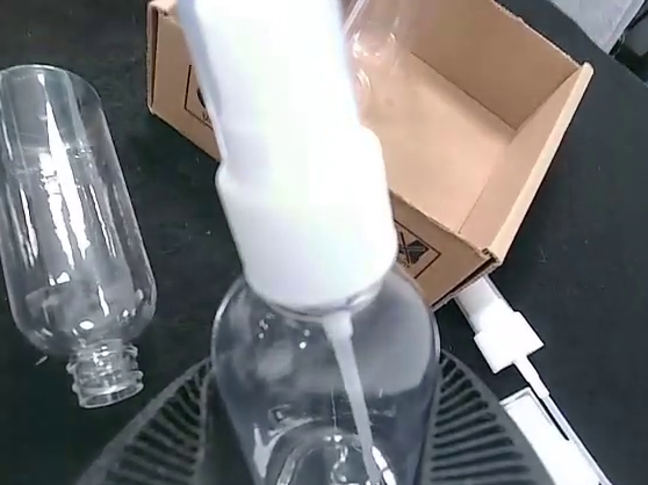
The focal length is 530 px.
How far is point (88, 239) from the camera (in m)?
0.162
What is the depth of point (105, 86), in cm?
21.9
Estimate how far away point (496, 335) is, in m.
0.219
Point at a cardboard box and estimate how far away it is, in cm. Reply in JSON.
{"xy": [484, 101], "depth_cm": 29.4}
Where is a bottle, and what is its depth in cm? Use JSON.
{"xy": [74, 261], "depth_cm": 15.7}
